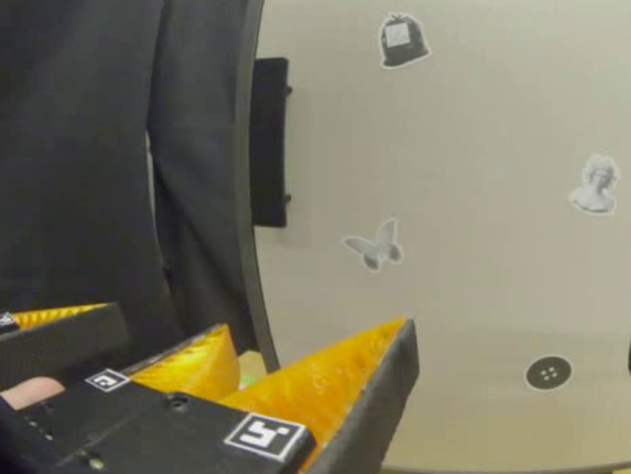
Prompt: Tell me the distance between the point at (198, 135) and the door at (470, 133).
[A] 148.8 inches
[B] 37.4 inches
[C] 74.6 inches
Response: [B] 37.4 inches

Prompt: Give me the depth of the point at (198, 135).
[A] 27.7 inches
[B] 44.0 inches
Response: [B] 44.0 inches

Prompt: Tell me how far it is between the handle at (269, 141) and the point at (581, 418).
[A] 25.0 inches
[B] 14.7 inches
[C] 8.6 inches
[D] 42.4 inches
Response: [B] 14.7 inches

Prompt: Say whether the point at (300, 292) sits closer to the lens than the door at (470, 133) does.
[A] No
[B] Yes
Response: [A] No

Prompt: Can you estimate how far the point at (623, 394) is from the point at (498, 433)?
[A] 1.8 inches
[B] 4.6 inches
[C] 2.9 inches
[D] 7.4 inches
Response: [B] 4.6 inches

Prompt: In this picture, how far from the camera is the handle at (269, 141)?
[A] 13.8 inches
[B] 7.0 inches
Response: [A] 13.8 inches

